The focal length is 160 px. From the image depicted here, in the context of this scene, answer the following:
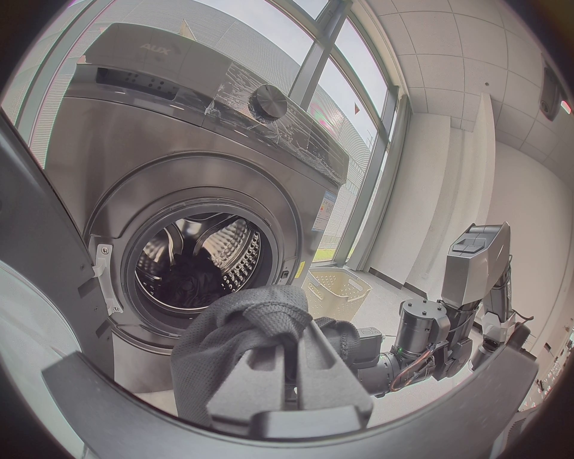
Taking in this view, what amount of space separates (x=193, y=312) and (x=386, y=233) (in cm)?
240.0

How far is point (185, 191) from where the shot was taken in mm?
194

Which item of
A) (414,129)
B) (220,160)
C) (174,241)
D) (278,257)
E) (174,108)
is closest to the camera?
(174,108)

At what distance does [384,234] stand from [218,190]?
238.8 cm

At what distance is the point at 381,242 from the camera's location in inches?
81.53

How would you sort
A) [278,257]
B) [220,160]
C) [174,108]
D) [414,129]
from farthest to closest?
1. [414,129]
2. [278,257]
3. [220,160]
4. [174,108]

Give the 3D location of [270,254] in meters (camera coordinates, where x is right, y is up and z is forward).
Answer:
(-0.038, -0.059, 0.351)

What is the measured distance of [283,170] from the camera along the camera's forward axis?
0.275 metres

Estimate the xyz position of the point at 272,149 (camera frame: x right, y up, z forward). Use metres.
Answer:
(-0.024, 0.133, 0.243)

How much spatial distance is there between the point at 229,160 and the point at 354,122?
5.642 feet

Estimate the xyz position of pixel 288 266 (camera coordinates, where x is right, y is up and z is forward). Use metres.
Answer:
(0.005, -0.100, 0.407)

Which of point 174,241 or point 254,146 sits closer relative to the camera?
point 254,146

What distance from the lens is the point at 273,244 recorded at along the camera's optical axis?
33.8cm

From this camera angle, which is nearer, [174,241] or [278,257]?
[278,257]

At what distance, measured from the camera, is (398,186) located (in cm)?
190.7

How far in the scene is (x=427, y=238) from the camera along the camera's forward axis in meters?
1.797

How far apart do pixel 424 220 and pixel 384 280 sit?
1.066 metres

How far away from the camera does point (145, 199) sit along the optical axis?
160 millimetres

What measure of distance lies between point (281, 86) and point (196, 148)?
106.4 centimetres

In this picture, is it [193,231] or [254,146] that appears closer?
[254,146]

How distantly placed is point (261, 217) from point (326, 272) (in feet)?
2.416

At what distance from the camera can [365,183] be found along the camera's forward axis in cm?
185.2

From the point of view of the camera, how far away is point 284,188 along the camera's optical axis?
0.296 metres
